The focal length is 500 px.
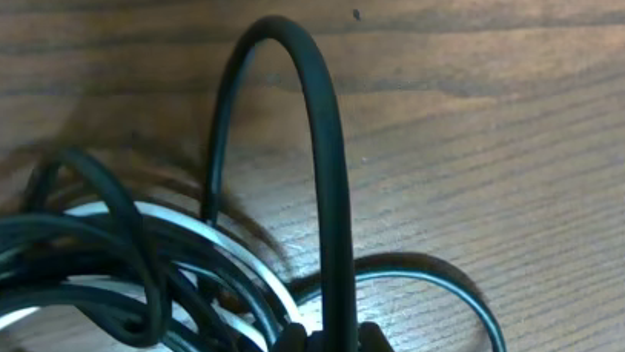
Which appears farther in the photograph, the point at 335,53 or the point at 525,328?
the point at 525,328

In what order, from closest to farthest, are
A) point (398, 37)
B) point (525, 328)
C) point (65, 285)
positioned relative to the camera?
1. point (65, 285)
2. point (398, 37)
3. point (525, 328)

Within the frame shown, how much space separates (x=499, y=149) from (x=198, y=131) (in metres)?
0.10

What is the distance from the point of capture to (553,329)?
174mm

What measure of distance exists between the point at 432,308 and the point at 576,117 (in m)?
0.08

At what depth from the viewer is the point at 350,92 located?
0.492 ft

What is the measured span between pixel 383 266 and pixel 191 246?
6.0 cm

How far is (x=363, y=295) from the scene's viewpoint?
0.16m

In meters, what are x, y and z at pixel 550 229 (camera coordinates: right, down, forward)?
(0.082, 0.019, 0.169)

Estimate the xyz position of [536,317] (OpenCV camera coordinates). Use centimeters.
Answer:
(7.9, 5.0, 17.2)

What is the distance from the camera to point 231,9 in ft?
0.46

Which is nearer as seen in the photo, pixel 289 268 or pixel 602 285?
pixel 289 268

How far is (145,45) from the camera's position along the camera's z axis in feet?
0.45

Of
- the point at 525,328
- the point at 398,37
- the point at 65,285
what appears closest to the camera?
the point at 65,285

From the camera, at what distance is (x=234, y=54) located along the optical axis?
5.53 inches

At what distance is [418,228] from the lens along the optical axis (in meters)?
0.16

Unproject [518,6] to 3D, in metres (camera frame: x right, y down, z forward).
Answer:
(0.066, -0.054, 0.156)

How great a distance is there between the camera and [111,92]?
13.8 centimetres

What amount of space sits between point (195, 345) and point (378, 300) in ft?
0.19

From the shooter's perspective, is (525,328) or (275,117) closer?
(275,117)

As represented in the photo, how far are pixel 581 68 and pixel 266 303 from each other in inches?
5.02

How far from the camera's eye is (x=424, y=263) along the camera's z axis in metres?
0.16

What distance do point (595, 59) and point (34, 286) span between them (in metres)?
0.18
